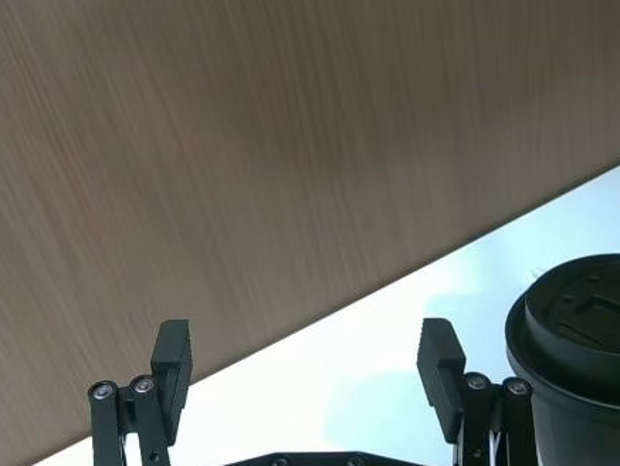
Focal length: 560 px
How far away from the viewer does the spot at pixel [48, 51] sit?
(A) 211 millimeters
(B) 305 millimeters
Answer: B
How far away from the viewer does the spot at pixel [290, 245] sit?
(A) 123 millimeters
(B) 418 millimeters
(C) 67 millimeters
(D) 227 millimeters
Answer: B
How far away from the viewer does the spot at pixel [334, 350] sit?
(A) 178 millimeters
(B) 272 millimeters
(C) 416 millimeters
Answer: C
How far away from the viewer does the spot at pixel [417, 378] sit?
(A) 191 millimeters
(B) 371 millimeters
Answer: B
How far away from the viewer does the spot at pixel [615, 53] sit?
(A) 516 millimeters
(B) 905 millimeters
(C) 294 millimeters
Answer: A
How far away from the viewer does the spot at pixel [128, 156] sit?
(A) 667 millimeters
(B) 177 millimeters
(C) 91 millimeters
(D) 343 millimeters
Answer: D
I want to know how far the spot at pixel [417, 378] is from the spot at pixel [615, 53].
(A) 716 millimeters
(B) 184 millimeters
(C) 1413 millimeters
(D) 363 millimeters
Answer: D
